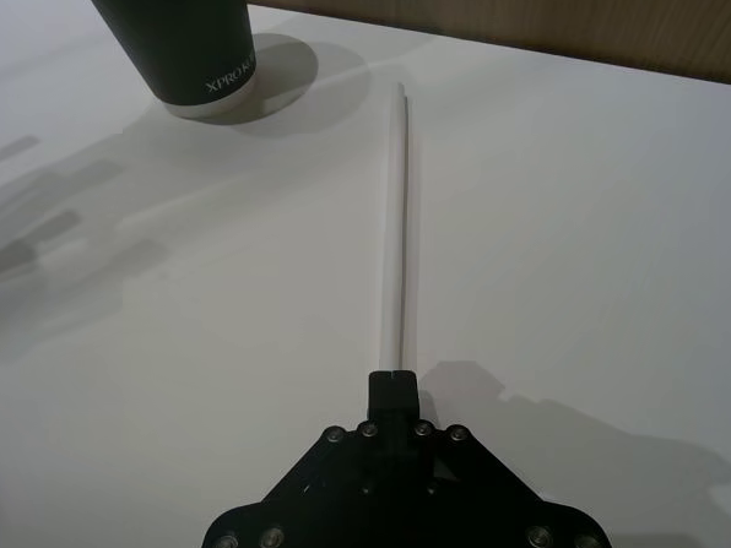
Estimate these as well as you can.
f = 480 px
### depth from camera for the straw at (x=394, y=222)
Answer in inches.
9.0 inches.

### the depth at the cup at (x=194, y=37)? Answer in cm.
23.9 centimeters.

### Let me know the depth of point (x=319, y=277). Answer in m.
0.216 meters.

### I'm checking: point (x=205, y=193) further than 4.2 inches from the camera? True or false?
True.

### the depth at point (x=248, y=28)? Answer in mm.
266 millimeters.

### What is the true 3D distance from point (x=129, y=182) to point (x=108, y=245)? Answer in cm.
4.3 centimeters.

